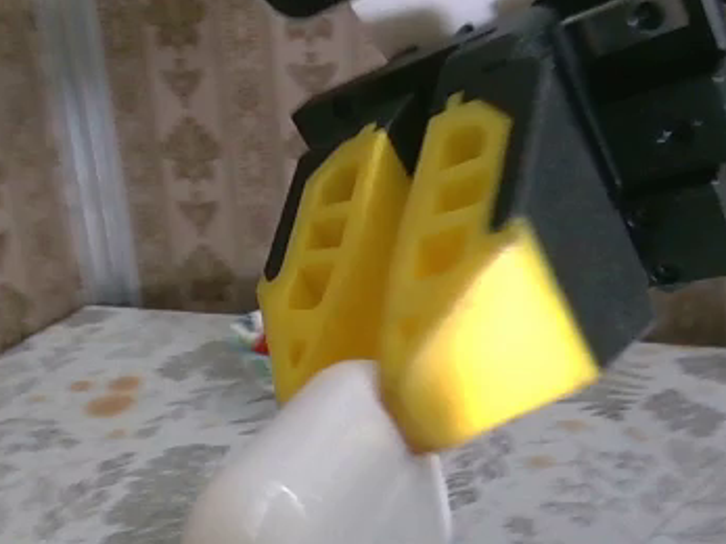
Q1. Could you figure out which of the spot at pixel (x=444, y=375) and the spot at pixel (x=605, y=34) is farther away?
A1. spot at pixel (x=605, y=34)

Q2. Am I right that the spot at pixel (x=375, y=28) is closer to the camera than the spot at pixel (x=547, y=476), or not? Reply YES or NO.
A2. YES

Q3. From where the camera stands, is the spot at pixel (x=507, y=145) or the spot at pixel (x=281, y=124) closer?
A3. spot at pixel (x=507, y=145)

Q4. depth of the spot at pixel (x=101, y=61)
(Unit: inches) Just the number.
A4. 33.8

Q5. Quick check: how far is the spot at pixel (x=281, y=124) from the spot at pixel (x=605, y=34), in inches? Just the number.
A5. 26.5

